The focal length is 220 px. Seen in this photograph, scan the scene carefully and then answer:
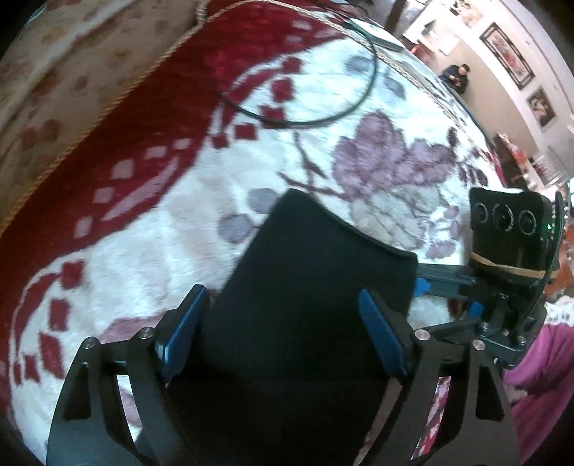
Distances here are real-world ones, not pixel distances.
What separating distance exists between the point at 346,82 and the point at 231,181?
15.2 cm

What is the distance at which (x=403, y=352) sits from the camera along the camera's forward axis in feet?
0.20

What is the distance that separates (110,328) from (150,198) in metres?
0.09

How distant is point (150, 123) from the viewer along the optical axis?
0.17 meters

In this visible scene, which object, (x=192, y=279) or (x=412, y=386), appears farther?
(x=192, y=279)

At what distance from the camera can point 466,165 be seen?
18.8cm

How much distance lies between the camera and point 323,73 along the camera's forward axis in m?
0.18

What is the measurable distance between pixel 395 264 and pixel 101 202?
219 mm

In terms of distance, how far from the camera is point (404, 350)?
6.2 cm

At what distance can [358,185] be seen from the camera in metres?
0.20

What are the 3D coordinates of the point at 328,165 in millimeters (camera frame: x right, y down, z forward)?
(43, -67, 203)

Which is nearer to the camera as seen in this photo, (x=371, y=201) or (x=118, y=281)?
(x=118, y=281)

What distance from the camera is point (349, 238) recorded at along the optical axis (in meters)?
0.14

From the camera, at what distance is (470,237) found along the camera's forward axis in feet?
0.64

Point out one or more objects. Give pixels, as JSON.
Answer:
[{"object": "black cable", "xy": [321, 123]}, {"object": "black pants", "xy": [308, 284]}]

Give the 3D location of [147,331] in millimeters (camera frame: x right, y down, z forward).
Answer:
(-53, 37, 68)

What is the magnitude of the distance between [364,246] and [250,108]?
168 mm

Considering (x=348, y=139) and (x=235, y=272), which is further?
(x=348, y=139)
